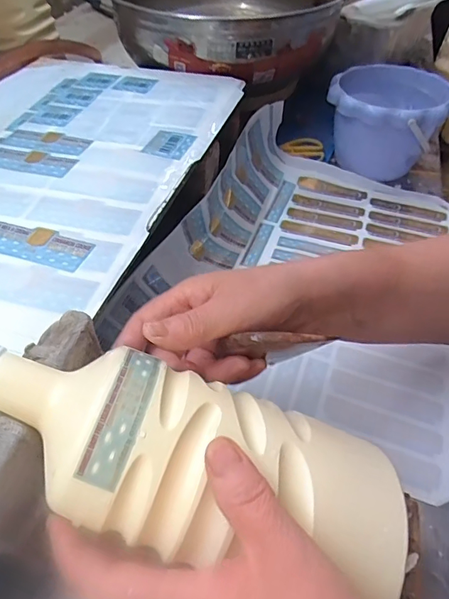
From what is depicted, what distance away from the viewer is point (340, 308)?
0.303 meters

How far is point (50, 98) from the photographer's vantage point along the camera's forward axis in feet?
1.683

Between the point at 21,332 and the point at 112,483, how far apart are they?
0.446 feet

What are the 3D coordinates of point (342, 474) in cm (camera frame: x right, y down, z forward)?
(6.0, 9.0, 24.3)

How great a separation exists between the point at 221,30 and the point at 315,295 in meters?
0.378

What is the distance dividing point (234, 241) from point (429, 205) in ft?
0.862

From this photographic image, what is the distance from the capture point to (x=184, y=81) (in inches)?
21.09

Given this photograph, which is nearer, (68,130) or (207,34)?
(68,130)

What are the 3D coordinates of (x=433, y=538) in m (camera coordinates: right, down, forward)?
(0.148, 0.170, 0.343)

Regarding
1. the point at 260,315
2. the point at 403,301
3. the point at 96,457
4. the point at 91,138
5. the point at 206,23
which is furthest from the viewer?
the point at 206,23

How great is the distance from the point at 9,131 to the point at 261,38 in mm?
299

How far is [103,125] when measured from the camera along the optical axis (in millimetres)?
468

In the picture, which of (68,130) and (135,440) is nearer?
(135,440)

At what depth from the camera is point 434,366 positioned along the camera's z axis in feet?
1.408

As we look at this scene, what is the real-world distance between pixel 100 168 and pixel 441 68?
1.087 meters

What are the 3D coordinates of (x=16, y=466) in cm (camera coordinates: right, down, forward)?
(-9.9, 7.9, 21.4)

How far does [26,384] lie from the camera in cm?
22.7

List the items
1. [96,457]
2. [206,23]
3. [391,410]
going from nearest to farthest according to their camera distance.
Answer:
[96,457], [391,410], [206,23]

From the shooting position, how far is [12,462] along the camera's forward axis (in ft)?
0.703

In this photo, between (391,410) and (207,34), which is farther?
(207,34)

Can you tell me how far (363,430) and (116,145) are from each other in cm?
34.4

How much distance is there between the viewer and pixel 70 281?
0.320 m

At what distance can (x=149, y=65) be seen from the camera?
1.866 feet
